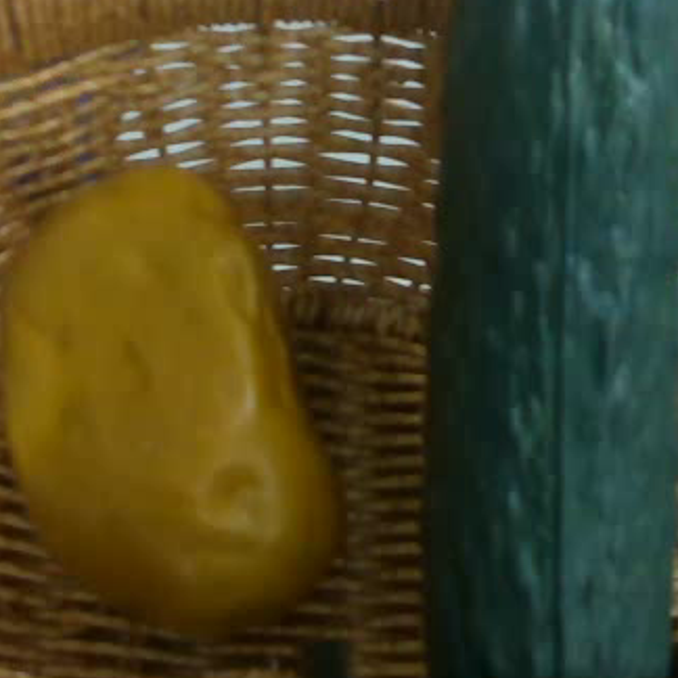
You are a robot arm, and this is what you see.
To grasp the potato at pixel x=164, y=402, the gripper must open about 5.5cm.
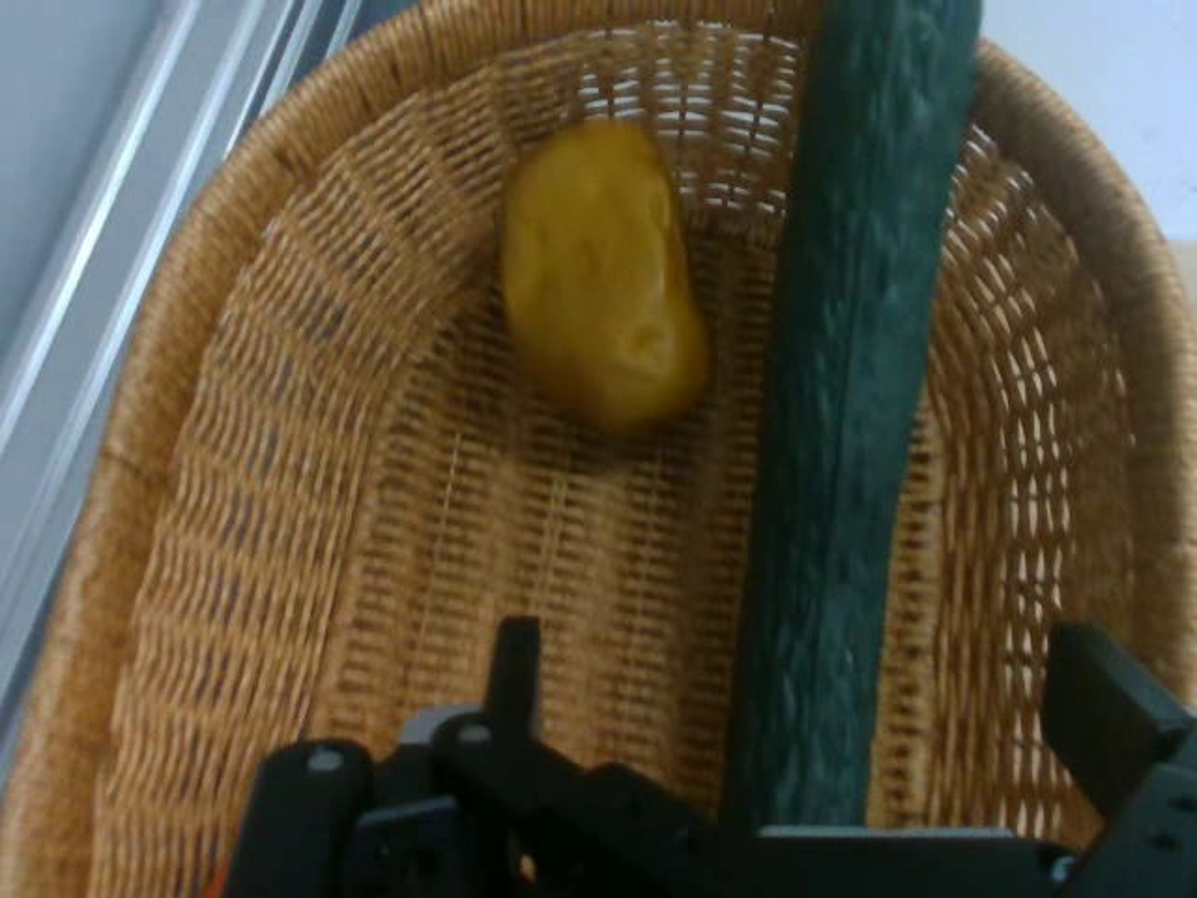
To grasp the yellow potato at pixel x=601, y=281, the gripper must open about 5.4cm.
